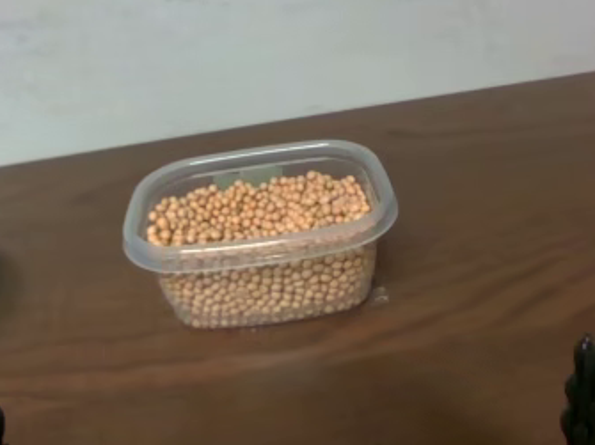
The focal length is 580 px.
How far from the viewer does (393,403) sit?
298 millimetres

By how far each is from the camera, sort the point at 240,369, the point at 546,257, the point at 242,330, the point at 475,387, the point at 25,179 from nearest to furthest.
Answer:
the point at 475,387
the point at 240,369
the point at 242,330
the point at 546,257
the point at 25,179

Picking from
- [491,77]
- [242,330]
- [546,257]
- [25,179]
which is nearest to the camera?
[242,330]

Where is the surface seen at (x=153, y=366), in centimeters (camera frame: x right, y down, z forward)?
(-8.5, 8.5, 33.8)

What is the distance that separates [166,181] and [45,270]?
0.432 feet

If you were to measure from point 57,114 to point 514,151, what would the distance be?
1.463ft

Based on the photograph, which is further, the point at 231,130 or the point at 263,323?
the point at 231,130

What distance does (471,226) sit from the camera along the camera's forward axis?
0.42m

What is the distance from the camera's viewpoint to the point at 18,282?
0.42 metres

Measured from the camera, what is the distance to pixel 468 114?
58.2cm

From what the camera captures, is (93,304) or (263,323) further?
(93,304)

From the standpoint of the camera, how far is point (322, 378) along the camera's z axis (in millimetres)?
318

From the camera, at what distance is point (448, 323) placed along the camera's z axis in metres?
0.34

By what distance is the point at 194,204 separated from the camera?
381 millimetres

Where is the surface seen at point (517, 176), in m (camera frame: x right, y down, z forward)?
(0.177, -0.038, 0.473)

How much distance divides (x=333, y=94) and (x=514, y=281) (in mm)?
319

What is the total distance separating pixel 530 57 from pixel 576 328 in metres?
0.39

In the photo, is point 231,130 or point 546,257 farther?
point 231,130

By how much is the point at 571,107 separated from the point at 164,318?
442 mm

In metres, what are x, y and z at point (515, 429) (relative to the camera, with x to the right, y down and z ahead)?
(0.103, 0.098, 0.279)

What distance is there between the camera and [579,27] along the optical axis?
61.6cm

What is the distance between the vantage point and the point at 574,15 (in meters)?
0.61
